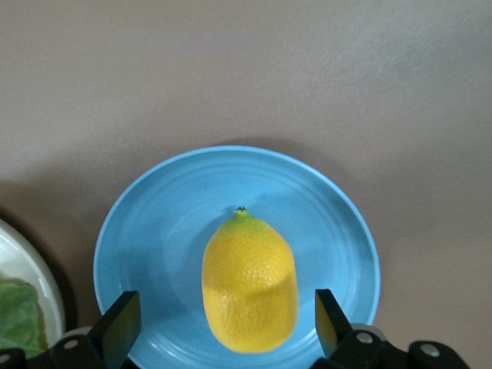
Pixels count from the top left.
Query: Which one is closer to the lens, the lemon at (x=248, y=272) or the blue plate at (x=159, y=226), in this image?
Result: the lemon
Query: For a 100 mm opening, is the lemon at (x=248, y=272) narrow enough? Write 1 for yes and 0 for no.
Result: 1
